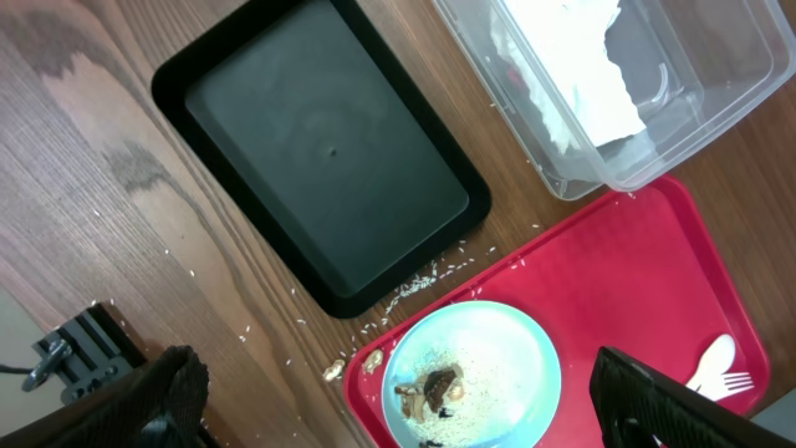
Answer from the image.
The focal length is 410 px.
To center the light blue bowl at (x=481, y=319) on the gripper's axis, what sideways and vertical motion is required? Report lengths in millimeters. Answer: Go 86 mm right and 199 mm down.
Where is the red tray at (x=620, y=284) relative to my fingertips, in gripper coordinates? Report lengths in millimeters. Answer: Shift 239 mm right, 176 mm down and 291 mm forward.
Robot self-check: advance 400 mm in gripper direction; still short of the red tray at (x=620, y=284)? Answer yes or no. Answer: No
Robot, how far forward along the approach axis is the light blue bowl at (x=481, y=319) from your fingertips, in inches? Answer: About 10.3 in, forward only.
